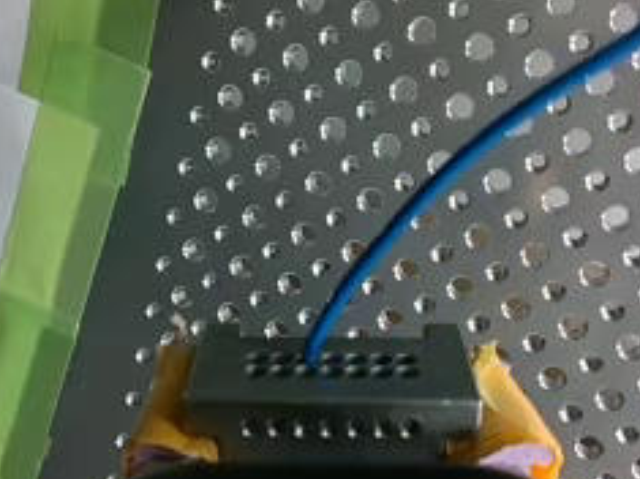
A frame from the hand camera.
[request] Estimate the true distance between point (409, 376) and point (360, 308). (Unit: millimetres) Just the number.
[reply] 174
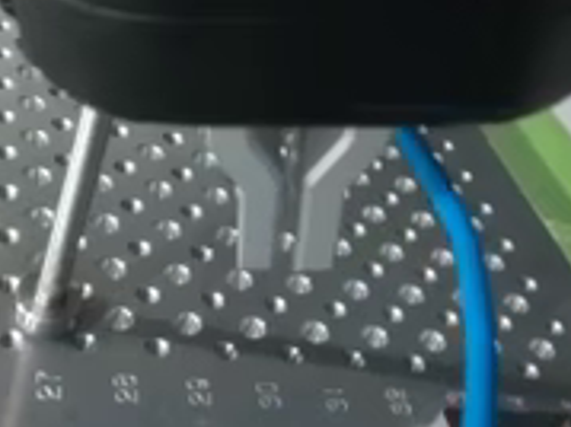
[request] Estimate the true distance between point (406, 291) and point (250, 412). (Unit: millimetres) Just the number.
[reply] 86
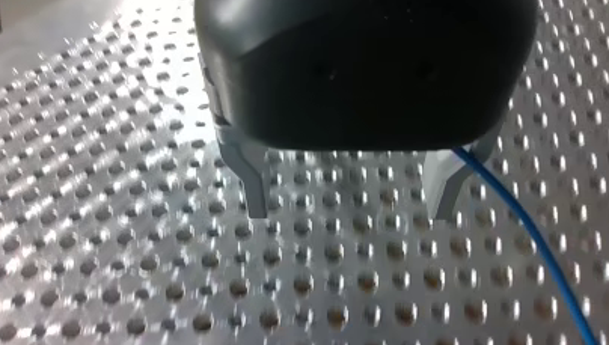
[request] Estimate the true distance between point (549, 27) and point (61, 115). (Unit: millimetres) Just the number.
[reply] 306
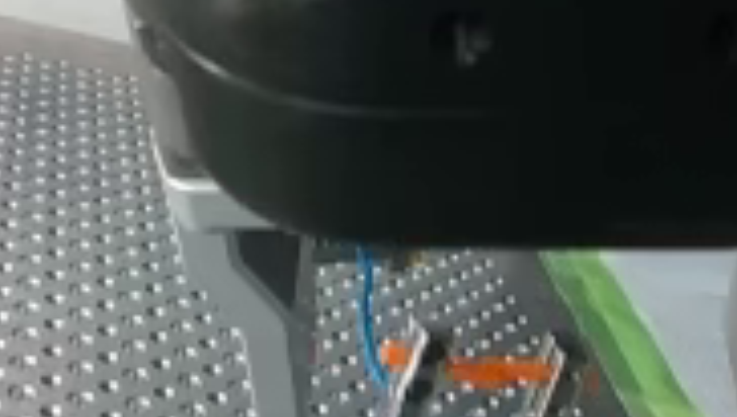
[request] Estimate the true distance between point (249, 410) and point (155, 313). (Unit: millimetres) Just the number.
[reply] 73
